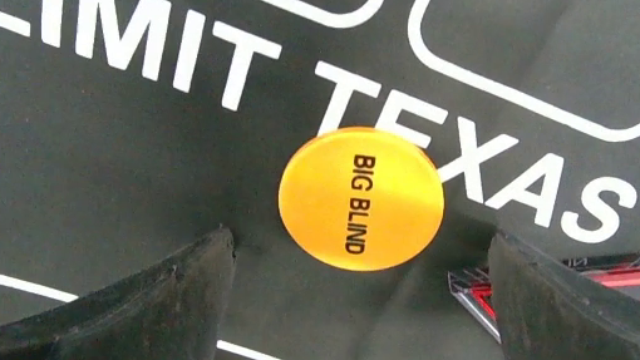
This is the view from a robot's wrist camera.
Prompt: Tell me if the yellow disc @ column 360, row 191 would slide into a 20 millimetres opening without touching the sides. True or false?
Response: False.

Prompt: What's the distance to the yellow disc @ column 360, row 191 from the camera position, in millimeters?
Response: About 141 millimetres.

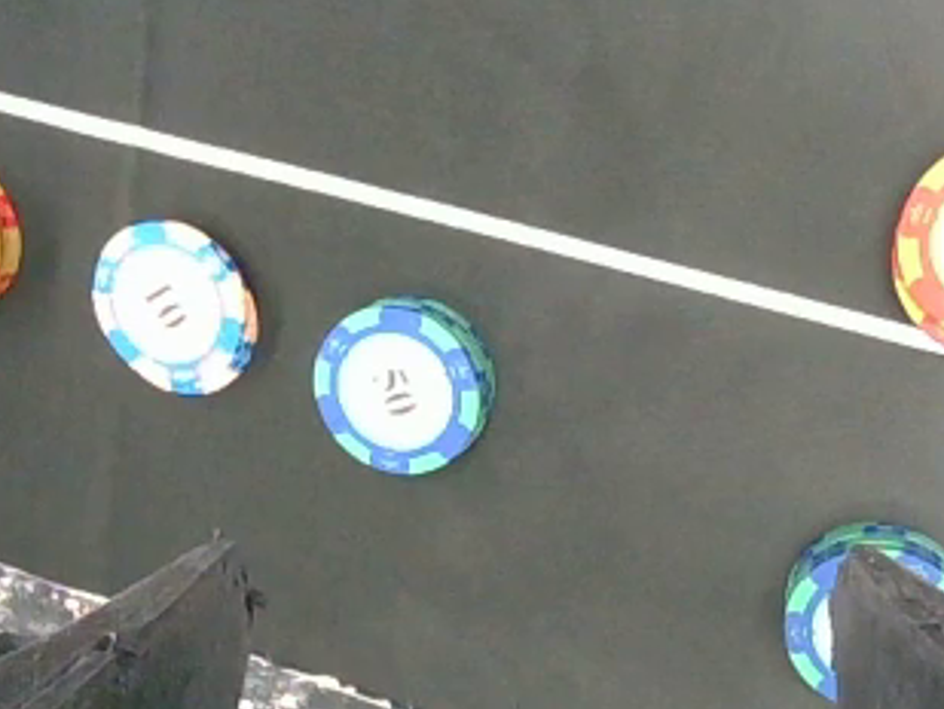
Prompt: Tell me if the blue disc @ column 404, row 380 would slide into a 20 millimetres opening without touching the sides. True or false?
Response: False.

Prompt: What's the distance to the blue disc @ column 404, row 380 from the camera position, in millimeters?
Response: About 271 millimetres.

